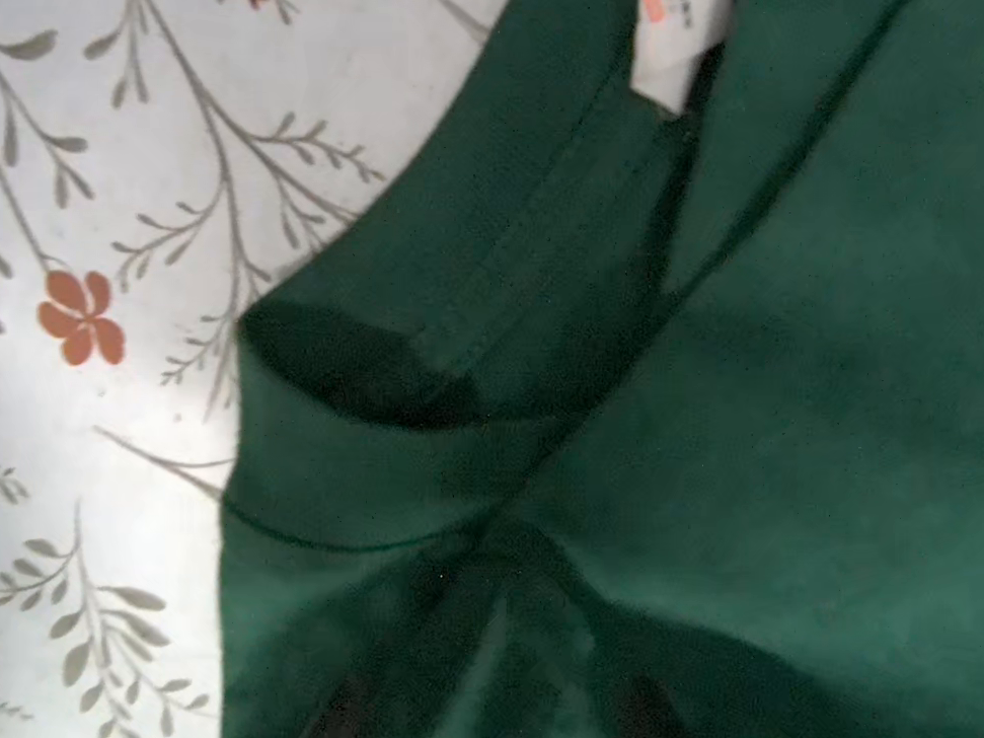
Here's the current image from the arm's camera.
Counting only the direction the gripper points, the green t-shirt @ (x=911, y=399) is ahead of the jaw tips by 24 millimeters.
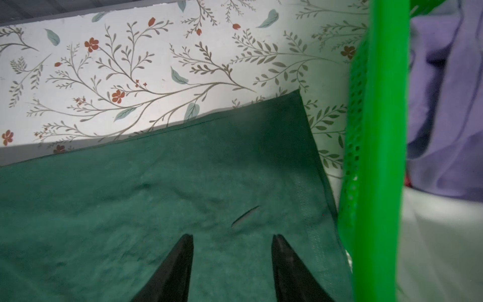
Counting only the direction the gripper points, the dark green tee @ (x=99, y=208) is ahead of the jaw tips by 75 millimeters.
